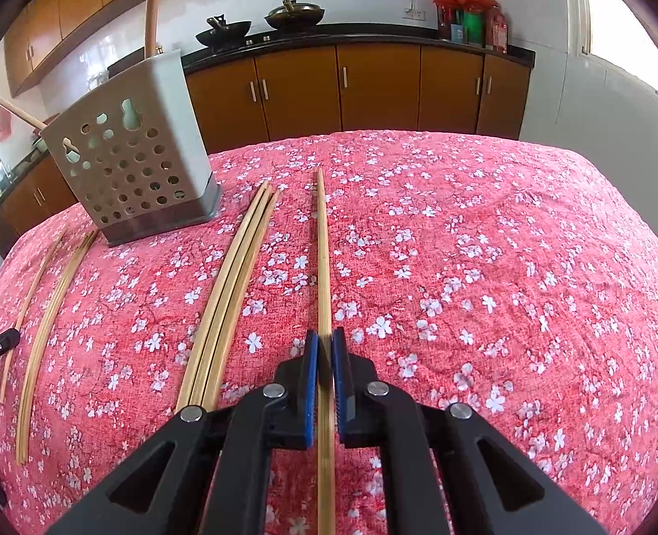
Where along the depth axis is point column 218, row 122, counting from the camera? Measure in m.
Its depth is about 1.149 meters.

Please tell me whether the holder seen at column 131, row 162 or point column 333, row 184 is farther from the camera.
I think point column 333, row 184.

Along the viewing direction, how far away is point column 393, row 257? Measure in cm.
The camera is 16.7 centimeters from point column 393, row 257.

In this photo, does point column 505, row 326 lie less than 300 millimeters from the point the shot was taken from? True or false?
true

